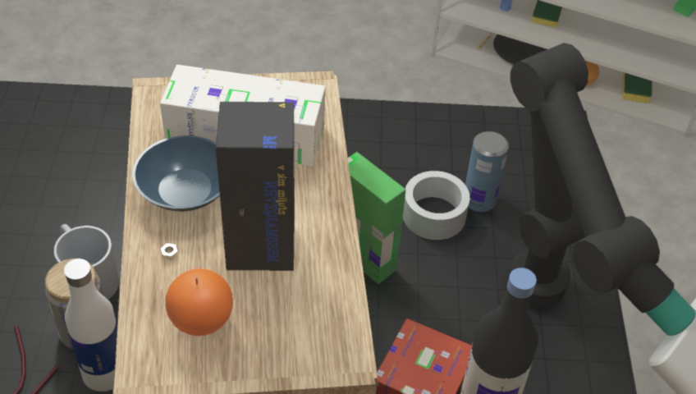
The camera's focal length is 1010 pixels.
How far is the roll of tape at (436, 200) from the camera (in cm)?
163.4
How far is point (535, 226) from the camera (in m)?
1.379
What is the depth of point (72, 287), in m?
1.213
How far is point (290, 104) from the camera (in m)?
1.019
